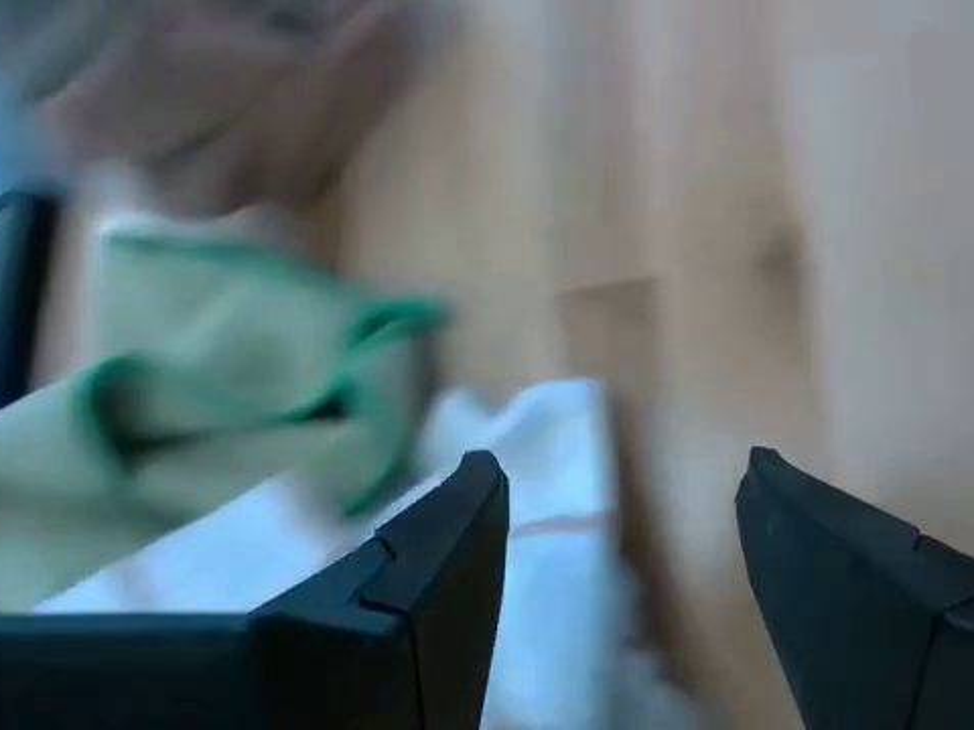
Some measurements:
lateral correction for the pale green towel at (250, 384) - left
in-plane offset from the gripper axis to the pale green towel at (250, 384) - left by 12.9 cm; down by 3.5 cm
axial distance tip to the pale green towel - 13.7 cm
